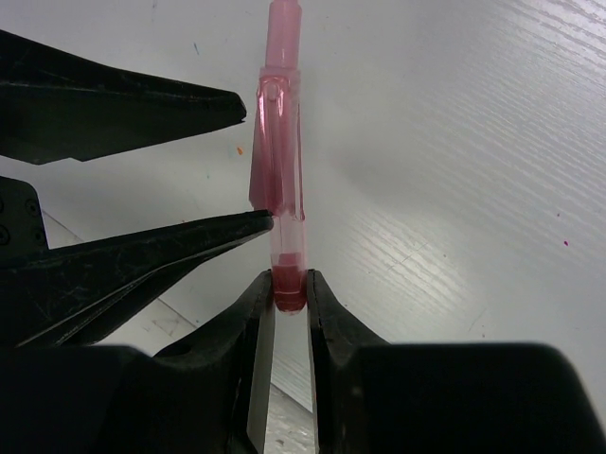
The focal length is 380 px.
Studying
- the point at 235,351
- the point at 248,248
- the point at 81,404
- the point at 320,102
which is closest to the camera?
the point at 81,404

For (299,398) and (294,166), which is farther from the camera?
(299,398)

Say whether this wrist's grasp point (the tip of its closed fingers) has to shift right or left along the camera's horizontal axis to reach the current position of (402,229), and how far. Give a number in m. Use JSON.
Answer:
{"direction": "right", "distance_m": 0.060}

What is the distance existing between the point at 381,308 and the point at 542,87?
0.143 m

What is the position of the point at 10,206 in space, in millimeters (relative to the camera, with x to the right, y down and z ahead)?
(-94, -7, 118)

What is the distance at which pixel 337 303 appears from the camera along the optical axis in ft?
0.349

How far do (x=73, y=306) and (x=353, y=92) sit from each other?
0.538ft

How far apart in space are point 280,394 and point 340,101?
0.214m

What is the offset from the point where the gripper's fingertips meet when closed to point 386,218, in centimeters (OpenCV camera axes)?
(5.1, -2.6, 6.2)

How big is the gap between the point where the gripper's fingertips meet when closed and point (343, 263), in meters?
0.086

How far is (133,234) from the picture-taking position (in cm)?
9.4

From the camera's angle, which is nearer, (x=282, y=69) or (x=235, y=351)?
(x=235, y=351)

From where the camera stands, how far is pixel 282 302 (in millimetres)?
134

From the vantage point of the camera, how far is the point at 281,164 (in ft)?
0.402

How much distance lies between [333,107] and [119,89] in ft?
0.415

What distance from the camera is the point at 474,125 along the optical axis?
0.181 metres

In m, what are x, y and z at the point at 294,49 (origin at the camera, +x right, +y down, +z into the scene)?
(-0.003, -0.061, 0.125)

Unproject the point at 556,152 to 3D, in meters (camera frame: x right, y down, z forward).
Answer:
(0.118, -0.036, 0.173)

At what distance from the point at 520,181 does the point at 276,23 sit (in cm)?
13.7

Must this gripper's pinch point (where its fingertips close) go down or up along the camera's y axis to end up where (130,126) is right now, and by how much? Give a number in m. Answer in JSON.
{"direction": "up", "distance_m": 0.050}

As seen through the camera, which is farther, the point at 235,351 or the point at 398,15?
the point at 398,15

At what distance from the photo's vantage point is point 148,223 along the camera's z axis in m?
0.274

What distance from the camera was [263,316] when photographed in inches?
3.96

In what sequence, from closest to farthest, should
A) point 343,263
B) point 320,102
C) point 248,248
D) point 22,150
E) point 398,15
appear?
1. point 22,150
2. point 398,15
3. point 320,102
4. point 343,263
5. point 248,248

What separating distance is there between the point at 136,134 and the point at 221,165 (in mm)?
119

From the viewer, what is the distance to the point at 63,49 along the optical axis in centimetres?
25.1

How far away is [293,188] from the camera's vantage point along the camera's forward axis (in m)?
0.130
